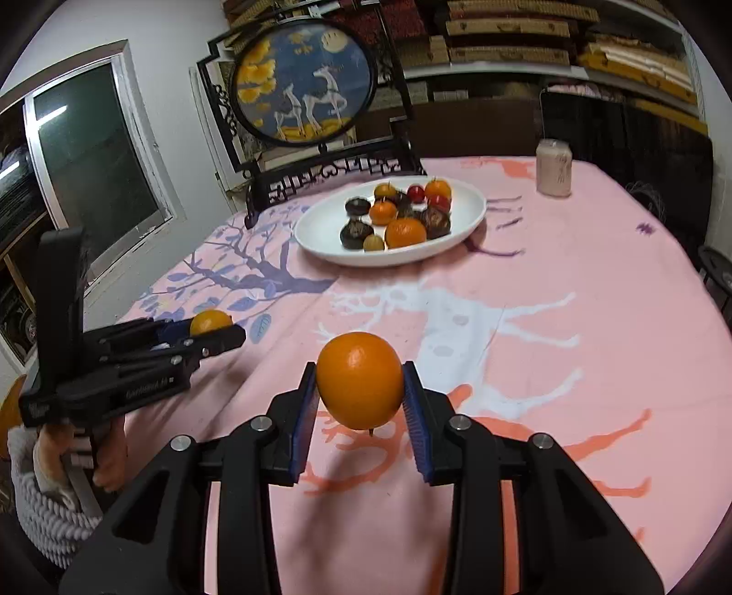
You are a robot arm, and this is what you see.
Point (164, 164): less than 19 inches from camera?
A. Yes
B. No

B

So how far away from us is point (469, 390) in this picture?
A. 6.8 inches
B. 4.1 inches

A

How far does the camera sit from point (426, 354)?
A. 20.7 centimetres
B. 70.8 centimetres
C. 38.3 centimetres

A

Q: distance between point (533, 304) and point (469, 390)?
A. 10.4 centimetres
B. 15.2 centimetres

A

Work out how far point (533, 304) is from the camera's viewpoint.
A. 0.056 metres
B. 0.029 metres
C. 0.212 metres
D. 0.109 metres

C

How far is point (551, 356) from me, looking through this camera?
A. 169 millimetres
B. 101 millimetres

A

